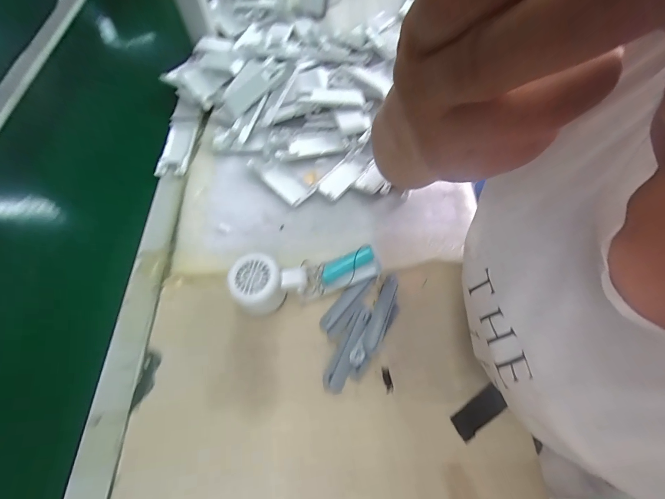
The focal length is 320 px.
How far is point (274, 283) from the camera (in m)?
0.336
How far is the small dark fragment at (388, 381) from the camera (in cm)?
33.8
